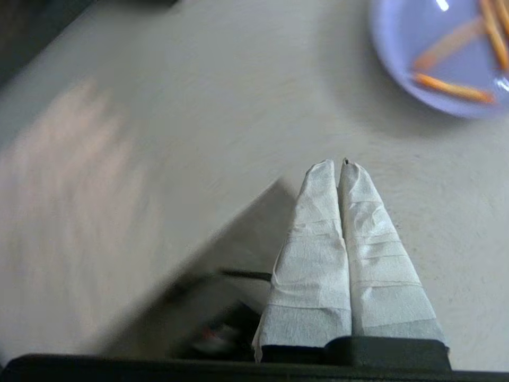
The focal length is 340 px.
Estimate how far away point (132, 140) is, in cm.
35.9
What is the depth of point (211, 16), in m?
0.355
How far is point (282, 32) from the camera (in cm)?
35.7
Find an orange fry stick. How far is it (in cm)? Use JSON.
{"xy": [462, 92], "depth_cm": 35.8}
